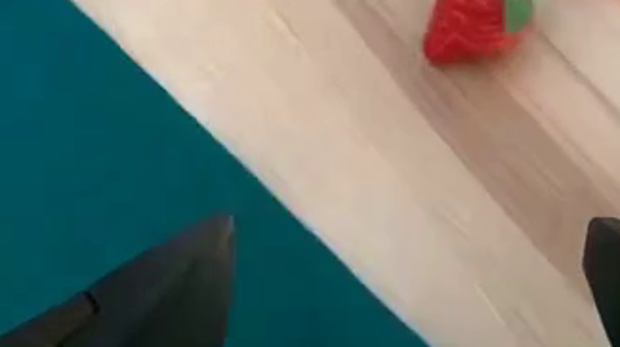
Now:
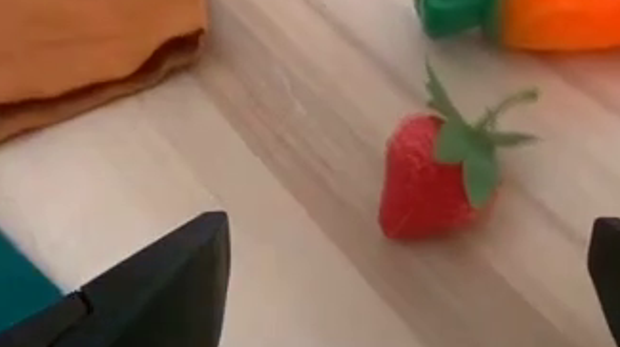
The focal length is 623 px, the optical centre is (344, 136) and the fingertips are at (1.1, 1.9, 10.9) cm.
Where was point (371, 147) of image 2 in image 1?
out of view
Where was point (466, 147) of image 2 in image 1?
out of view
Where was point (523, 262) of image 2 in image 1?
[536, 88]
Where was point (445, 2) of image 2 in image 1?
out of view
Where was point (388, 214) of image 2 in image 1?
[431, 38]
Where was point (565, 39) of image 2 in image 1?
out of view
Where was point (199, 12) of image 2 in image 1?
out of view
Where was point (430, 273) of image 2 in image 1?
[457, 90]
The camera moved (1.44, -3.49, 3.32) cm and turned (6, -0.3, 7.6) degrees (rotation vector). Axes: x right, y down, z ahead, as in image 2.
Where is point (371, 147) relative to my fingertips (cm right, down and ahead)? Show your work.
Same point in image 1: out of view, so can't triangulate
Depth by eye ≈ 19.2 cm
Right of the camera = (x - centre x) * depth / focal length = (371 - 344) * 19.2 / 623 = 0.8 cm
Down from the camera = (y - centre y) * depth / focal length = (147 - 136) * 19.2 / 623 = 0.3 cm
From the fingertips = (right, down, depth) - fingertips = (0.8, 0.3, 19.2) - (1.1, 1.9, 10.9) = (-0.3, -1.6, 8.3) cm
Would the fingertips close on that exact spot? no
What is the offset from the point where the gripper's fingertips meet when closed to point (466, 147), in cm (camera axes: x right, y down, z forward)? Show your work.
Same point in image 1: out of view, so can't triangulate
Depth by eye ≈ 15.5 cm
Right of the camera = (x - centre x) * depth / focal length = (466 - 344) * 15.5 / 623 = 3.0 cm
Down from the camera = (y - centre y) * depth / focal length = (147 - 136) * 15.5 / 623 = 0.3 cm
From the fingertips = (right, down, depth) - fingertips = (3.0, 0.3, 15.5) - (1.1, 1.9, 10.9) = (1.9, -1.6, 4.6) cm
Would the fingertips close on that exact spot? no
